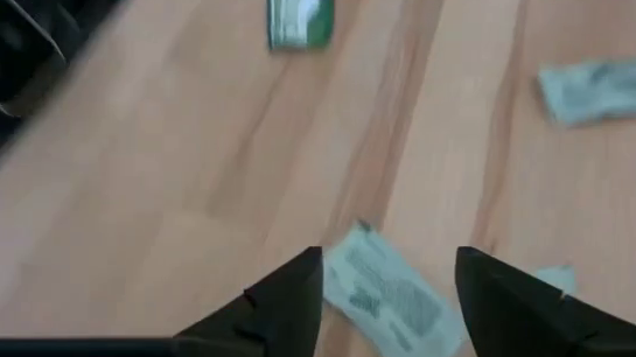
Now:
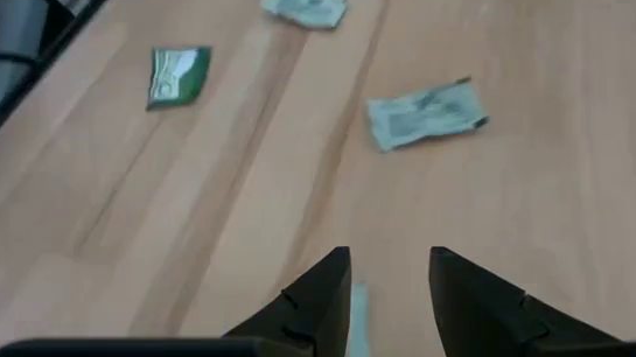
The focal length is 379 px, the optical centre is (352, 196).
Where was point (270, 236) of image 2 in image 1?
[448, 206]
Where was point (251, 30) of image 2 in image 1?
out of view
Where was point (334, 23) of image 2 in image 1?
out of view
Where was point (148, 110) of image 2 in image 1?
[271, 51]
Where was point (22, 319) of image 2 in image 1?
[158, 280]
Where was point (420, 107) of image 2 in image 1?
[595, 80]
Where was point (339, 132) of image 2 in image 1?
[505, 98]
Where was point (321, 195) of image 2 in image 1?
[499, 165]
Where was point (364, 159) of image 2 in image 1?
[540, 130]
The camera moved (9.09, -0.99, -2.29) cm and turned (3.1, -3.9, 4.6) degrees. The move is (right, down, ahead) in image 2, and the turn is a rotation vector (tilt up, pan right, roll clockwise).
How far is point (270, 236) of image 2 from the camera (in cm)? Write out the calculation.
In image 1: (448, 206)
Lens distortion: small
Without the rotation = (448, 206) rotated by (-3.1, 3.9, -4.6) degrees = (478, 218)
Shift in x = 478 - 270 = 208 px
Pixels from centre = 478 - 352 = 126 px
Depth = (focal length × move right - pixels from centre × move ahead) / shift = (379 × 9.09 - 126 × (-2.29)) / 208 = (3445.11 - (-288.54)) / 208 = 3733.65 / 208 = 18.0 cm
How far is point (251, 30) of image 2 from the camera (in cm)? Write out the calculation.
In image 1: out of view, so can't triangulate
Depth by eye ≈ 25.9 cm
